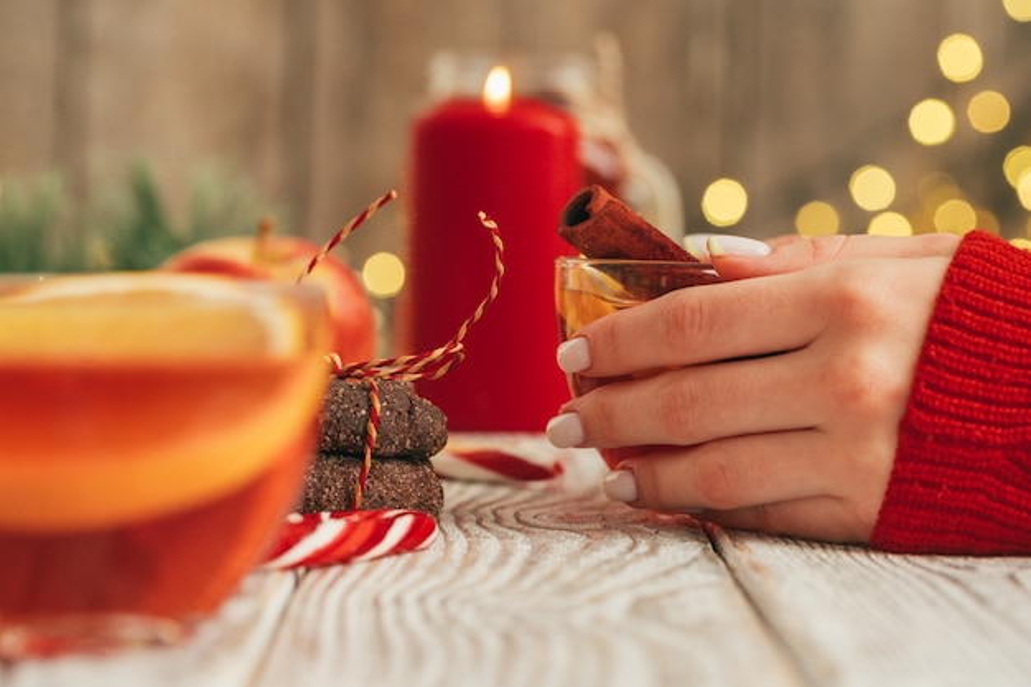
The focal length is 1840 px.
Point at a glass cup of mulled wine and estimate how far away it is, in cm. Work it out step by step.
Location: (615, 290)
Edge pixels: (555, 312), (709, 264)
Apparent size = sqrt((709 - 555)^2 + (312 - 264)^2) = 161 px
Actual size ≈ 4.7 cm
Depth = focal length * actual size / apparent size = 1840 * 4.7 / 161 = 53.7 cm
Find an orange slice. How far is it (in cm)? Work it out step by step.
Location: (590, 297)
Edge pixels: (559, 307), (621, 285)
Apparent size = sqrt((621 - 559)^2 + (307 - 285)^2) = 66 px
Actual size ≈ 2.0 cm
Depth = focal length * actual size / apparent size = 1840 * 2.0 / 66 = 55.8 cm
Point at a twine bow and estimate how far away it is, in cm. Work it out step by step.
Location: (402, 363)
Edge pixels: (353, 508), (481, 214)
Apparent size = sqrt((481 - 353)^2 + (508 - 214)^2) = 321 px
Actual size ≈ 9.0 cm
Depth = focal length * actual size / apparent size = 1840 * 9.0 / 321 = 51.6 cm
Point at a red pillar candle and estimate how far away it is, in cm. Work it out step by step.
Location: (461, 257)
Edge pixels: (488, 429), (491, 73)
Apparent size = sqrt((491 - 488)^2 + (429 - 73)^2) = 356 px
Actual size ≈ 14.9 cm
Depth = focal length * actual size / apparent size = 1840 * 14.9 / 356 = 77.0 cm
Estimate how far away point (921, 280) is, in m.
0.509
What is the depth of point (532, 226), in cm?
77.5
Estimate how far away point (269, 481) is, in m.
0.382
